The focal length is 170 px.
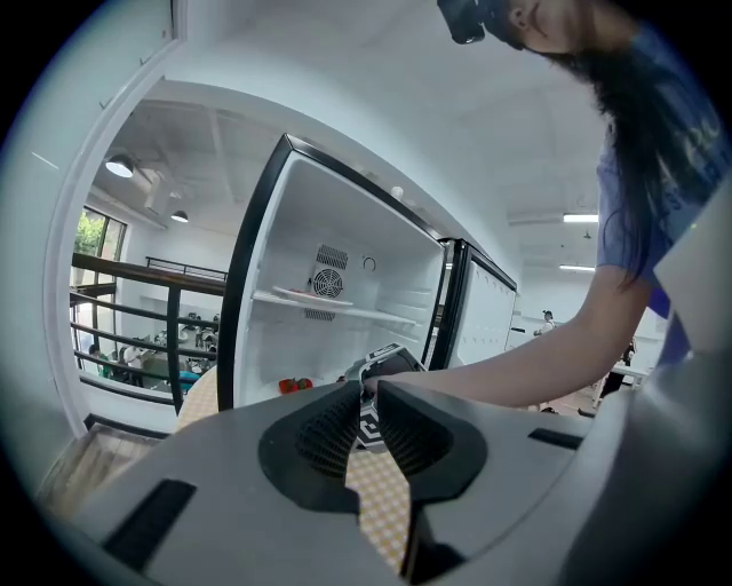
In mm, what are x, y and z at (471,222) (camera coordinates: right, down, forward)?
(1464, -1031, 2120)

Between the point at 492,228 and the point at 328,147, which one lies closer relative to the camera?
the point at 328,147

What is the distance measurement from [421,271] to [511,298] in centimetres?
40.8

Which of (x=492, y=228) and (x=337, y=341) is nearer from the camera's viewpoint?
(x=337, y=341)

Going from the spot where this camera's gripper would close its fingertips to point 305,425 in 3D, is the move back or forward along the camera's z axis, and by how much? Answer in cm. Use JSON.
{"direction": "back", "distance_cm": 5.2}

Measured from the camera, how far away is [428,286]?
0.417 meters

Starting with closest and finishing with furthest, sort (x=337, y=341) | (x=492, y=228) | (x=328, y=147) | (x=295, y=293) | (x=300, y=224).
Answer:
(x=295, y=293) → (x=300, y=224) → (x=337, y=341) → (x=328, y=147) → (x=492, y=228)

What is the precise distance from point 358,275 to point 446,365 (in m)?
0.342

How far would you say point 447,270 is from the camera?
396 millimetres

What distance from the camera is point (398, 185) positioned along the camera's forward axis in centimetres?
149.7

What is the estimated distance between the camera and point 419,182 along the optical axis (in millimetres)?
1447

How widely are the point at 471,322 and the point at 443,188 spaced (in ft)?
6.208

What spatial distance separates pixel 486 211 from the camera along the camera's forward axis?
241.0 cm

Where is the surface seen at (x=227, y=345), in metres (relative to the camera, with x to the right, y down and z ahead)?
(-0.166, 0.058, 0.167)

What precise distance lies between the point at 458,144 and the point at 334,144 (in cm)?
186.6

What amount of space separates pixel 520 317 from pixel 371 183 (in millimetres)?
6558

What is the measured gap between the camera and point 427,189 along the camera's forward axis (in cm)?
152.0

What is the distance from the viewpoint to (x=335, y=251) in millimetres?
461

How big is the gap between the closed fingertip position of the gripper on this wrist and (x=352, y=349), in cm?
44.0

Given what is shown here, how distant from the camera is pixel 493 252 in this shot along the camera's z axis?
269.0cm

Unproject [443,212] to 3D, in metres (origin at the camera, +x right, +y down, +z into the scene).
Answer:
(0.860, -0.953, 1.773)

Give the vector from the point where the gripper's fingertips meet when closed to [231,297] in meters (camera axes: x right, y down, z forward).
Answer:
(-0.163, -0.052, 0.057)

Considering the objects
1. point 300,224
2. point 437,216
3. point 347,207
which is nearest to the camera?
point 347,207

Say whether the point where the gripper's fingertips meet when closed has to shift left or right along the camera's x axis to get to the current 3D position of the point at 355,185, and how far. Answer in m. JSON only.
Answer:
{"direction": "left", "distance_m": 0.028}

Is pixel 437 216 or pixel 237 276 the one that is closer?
pixel 237 276

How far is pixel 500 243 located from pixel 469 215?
60.10 inches

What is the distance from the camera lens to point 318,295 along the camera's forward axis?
1.420ft
